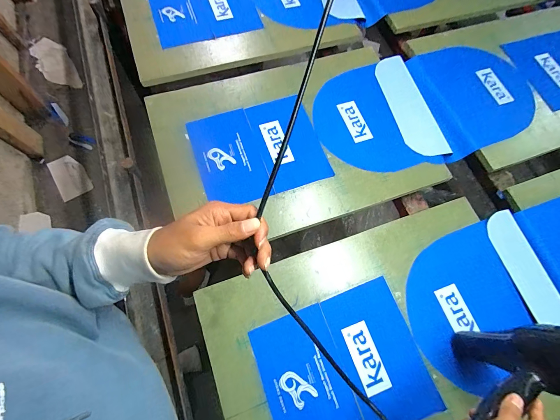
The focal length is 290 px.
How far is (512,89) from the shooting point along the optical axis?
81.4cm

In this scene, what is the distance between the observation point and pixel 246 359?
531mm

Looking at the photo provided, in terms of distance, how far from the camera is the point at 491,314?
0.593 meters

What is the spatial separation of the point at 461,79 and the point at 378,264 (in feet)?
2.001

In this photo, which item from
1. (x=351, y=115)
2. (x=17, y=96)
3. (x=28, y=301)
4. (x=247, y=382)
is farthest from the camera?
(x=17, y=96)

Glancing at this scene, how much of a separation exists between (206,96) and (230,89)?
6.3 centimetres

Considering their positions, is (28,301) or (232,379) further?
(232,379)

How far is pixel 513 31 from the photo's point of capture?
90.0 centimetres

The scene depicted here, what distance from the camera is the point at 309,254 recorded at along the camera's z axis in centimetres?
60.4

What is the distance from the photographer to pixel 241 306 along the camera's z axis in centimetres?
55.9

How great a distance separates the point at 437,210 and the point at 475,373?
0.321m

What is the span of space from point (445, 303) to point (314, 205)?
0.336m

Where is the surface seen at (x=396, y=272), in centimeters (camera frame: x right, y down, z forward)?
(24.4, 13.1, 60.2)

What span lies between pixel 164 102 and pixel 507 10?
112.6cm

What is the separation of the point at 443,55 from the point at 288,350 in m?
0.897

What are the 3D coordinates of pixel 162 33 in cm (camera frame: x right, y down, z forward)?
(-36.3, -54.2, 88.5)

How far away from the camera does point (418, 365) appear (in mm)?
552

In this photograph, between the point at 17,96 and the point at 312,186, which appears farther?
the point at 17,96

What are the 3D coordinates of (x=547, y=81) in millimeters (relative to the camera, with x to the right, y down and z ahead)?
(770, -369, 828)

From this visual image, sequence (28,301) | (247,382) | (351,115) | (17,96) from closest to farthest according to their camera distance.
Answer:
(28,301), (247,382), (351,115), (17,96)

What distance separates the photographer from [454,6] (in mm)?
915

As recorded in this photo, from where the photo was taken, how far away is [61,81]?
179.6 cm
